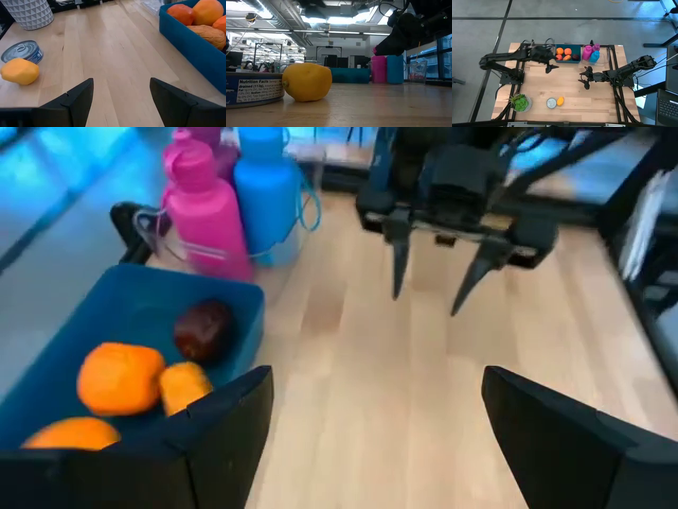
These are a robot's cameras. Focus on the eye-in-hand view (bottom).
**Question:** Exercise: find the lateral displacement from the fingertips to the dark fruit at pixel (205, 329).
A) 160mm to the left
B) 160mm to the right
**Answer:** A

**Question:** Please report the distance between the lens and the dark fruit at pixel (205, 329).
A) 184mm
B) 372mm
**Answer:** B

